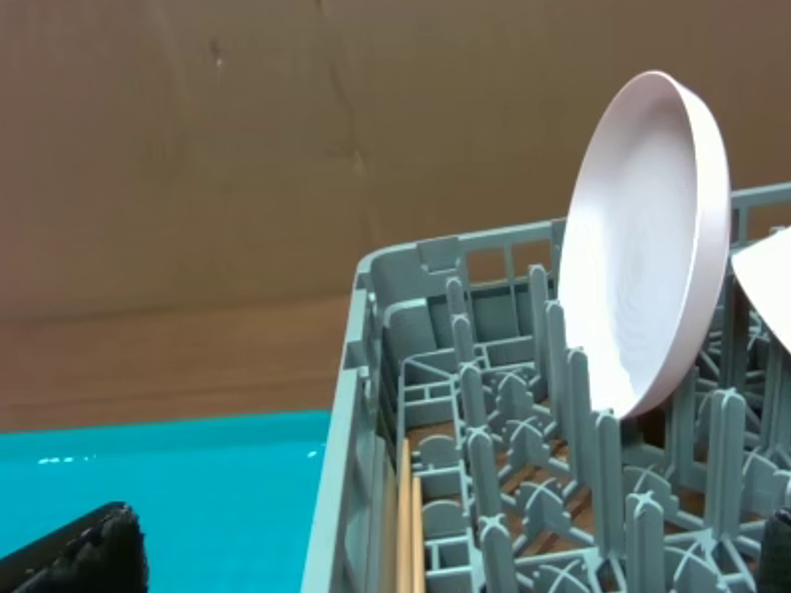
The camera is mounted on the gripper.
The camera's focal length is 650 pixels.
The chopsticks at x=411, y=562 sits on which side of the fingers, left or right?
Should be left.
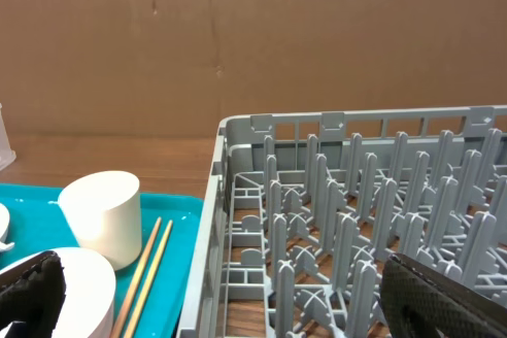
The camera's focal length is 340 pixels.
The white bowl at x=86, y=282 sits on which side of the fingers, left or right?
Should be left.
